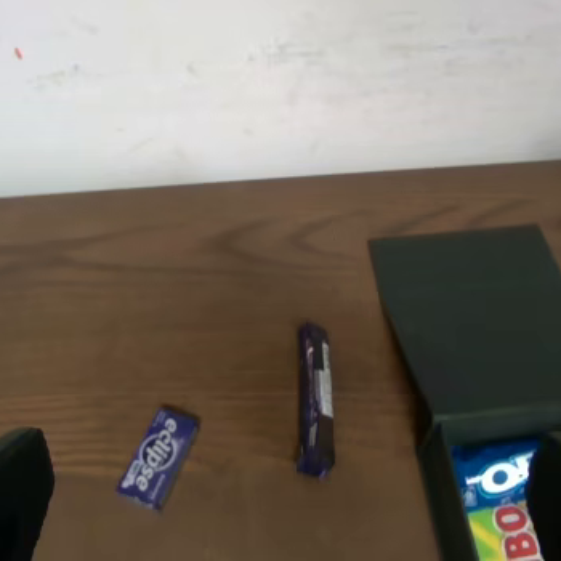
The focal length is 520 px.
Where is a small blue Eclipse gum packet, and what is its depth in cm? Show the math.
Position in the image: (146, 483)
Edges: (137, 501), (182, 412)
Size in the image = sqrt((182 - 137)^2 + (501 - 412)^2) = 100 px
Real size ≈ 7.8 cm
Distance from the camera = focal length * real size / size in the image = 520 * 7.8 / 100 = 40.6 cm
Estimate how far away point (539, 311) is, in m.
0.505
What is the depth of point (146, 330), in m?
0.534
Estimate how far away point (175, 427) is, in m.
0.451
